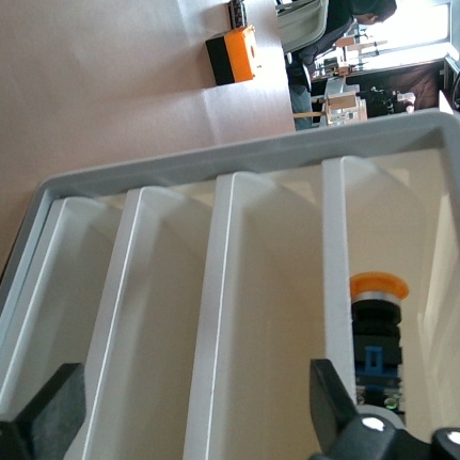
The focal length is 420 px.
Input: Rotating the picture 90 degrees counterclockwise, which would sit farther right, the orange-capped button near (x=377, y=318) or the drawer fronts near (x=196, y=426)?
a: the orange-capped button b: the drawer fronts
Output: b: the drawer fronts
Input: Should a planner that only sees the right half of the picture be able to grasp the orange-capped button near (x=377, y=318)?
a: yes b: no
Output: a: yes
Input: Which sideways direction, right or left, would not bring the gripper nearer to the orange-capped button near (x=377, y=318) as the camera sees it?
a: right b: left
Output: b: left
